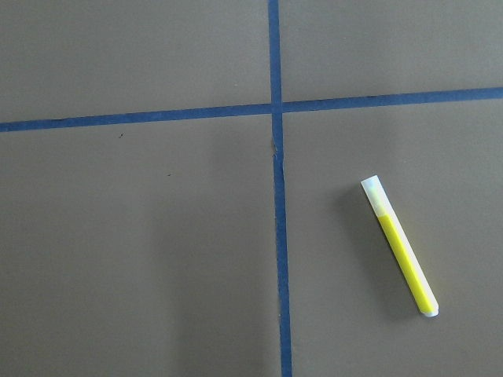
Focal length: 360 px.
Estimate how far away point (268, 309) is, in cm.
34.5
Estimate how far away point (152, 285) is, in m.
0.359
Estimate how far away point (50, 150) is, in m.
0.378
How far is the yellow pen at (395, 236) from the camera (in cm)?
31.5
